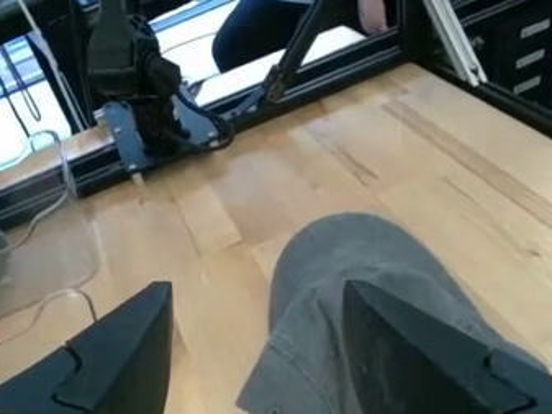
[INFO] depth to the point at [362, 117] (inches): 27.0
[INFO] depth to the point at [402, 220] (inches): 21.1
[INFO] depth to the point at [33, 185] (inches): 26.4
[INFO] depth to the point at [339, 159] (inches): 24.7
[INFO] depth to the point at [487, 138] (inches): 23.9
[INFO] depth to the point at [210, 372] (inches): 17.2
